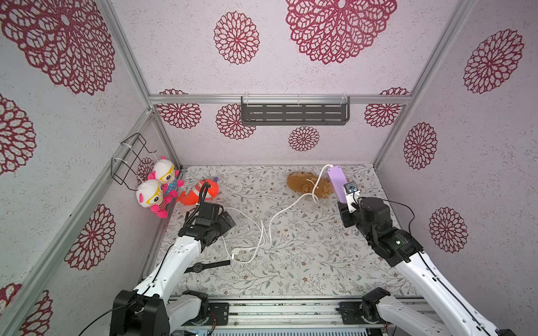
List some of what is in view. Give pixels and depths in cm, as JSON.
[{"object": "black wrist watch", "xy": [198, 267], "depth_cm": 86.1}]
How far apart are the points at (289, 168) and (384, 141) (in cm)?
53.8
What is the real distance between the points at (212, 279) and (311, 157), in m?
0.841
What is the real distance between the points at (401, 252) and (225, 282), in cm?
63.1
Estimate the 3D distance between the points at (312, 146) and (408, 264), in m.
0.840
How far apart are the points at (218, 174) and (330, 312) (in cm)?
86.4
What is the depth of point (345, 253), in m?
0.905
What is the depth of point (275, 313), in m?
0.770
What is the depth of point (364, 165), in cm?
126.7
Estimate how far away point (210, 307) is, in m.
0.766
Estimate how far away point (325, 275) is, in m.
0.848
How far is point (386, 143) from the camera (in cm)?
114.0
